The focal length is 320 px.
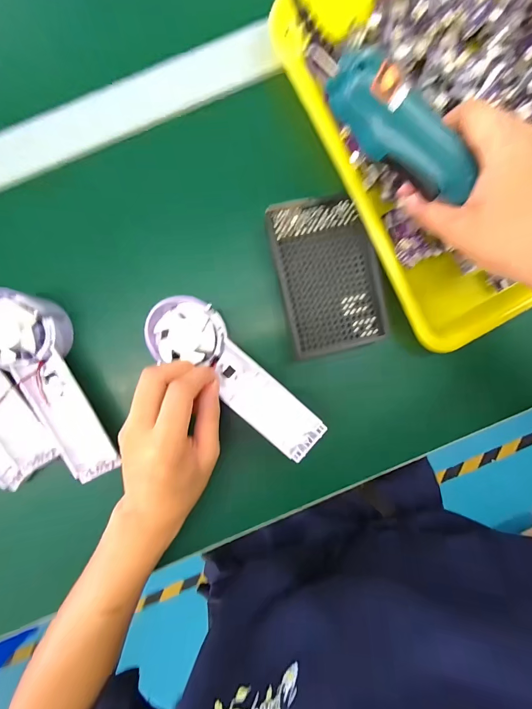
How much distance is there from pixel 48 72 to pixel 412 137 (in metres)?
1.112

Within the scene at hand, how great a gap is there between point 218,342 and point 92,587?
0.755 ft

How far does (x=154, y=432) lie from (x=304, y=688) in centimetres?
20.4

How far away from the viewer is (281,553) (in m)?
0.360

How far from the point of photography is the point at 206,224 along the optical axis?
48.0cm

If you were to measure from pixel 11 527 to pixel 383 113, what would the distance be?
117.4cm

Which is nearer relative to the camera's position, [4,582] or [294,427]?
[294,427]

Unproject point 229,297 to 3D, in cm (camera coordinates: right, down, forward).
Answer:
(-5.9, -9.0, 51.9)

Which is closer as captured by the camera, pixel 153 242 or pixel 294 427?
pixel 294 427

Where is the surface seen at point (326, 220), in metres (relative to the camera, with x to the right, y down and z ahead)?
(0.056, -0.123, 0.304)

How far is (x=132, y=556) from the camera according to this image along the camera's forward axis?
0.240 metres

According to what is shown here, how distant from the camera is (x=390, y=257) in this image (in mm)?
294

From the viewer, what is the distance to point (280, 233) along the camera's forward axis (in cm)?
30.0

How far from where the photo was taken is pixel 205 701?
0.212 m

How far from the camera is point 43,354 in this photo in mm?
276

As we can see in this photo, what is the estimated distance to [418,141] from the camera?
0.220m

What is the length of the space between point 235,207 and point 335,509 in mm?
457

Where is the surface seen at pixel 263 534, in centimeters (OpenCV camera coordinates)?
(-0.3, 22.7, 38.1)

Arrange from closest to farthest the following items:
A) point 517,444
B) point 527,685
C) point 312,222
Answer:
point 527,685 < point 312,222 < point 517,444

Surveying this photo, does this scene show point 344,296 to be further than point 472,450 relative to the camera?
No

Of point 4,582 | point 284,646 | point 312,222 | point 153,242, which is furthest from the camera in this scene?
point 4,582

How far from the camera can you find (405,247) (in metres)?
0.309

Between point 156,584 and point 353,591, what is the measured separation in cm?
100.0
